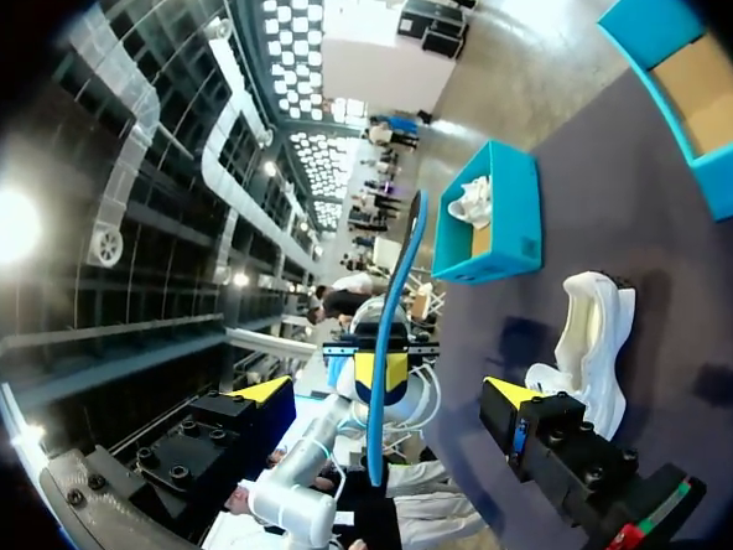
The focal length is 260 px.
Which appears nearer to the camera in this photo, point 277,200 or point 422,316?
point 422,316

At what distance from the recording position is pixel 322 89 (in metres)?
5.19

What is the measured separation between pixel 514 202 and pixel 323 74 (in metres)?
6.26

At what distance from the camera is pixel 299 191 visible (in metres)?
7.74

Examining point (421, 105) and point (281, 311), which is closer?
point (421, 105)

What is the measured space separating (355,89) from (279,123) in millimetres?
2895

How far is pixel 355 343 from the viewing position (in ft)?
0.96

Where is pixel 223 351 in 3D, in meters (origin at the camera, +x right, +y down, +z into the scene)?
(-4.045, 2.056, 6.299)

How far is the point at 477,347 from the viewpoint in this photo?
70.6 cm

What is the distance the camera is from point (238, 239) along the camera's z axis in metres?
6.64

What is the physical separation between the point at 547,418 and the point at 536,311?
51.8cm

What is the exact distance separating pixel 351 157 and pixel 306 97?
2.27 metres

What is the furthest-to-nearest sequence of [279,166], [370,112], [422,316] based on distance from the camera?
[279,166], [370,112], [422,316]

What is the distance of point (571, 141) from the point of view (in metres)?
0.38

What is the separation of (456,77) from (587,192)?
5091 mm

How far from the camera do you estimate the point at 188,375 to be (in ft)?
15.69

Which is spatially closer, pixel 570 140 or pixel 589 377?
pixel 589 377

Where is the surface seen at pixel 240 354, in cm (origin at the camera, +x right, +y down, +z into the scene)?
(-366.2, 223.5, 665.1)

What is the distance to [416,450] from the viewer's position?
2.89 m

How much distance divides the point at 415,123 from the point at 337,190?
3061 mm

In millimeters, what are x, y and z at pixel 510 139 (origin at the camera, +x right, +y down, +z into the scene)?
(1295, -1282, 1906)

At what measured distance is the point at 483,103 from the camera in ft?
8.31

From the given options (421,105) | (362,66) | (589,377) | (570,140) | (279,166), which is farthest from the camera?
(279,166)
